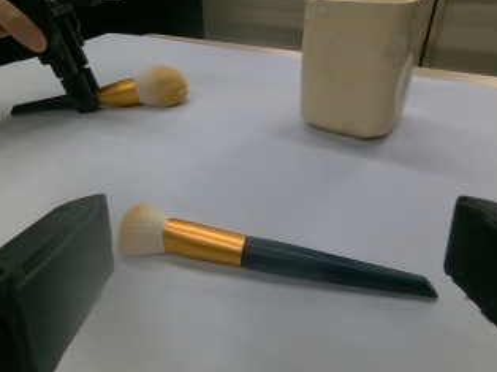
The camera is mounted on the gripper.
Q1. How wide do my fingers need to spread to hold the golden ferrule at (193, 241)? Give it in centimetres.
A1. 1.7

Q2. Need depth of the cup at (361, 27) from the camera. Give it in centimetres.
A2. 24.3

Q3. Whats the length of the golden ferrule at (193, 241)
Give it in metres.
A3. 0.045

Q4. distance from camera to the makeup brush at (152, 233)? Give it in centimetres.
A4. 19.2

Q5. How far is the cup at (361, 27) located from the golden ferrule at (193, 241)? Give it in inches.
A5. 7.4

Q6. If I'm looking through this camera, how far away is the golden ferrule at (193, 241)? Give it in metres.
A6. 0.190

